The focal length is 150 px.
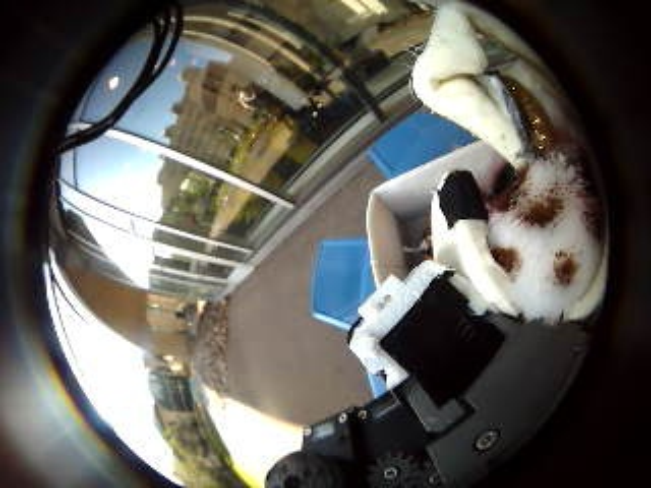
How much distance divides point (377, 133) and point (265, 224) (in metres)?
1.698

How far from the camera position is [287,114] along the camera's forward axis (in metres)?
1.078

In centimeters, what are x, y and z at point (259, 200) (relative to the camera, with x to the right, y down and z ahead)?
(-74.5, -45.6, 166.5)

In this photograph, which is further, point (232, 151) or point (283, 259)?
point (283, 259)

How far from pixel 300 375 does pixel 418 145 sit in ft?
6.665

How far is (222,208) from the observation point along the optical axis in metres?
1.599

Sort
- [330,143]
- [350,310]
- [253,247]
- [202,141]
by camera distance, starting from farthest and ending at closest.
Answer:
[253,247]
[330,143]
[202,141]
[350,310]

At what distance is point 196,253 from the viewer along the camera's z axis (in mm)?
1944

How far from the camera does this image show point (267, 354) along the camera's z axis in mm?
1759

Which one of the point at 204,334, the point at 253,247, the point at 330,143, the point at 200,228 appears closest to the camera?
the point at 330,143

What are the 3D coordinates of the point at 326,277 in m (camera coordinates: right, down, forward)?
(0.010, 0.217, 0.885)

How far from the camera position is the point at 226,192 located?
4.723 ft

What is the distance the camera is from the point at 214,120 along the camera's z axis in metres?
0.887

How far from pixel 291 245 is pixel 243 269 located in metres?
1.299

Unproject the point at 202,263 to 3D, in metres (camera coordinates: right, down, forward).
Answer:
(-2.236, 0.424, 2.362)

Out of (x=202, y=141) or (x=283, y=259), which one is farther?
(x=283, y=259)

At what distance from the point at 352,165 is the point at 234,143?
3.653 feet

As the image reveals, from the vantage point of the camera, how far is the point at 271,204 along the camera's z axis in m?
1.776

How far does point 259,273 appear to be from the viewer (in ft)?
8.091

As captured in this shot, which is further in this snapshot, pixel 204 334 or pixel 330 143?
pixel 204 334

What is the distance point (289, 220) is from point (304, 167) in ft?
2.100

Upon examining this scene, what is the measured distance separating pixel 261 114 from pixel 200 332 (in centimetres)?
632.3

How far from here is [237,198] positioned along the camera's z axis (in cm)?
154.8
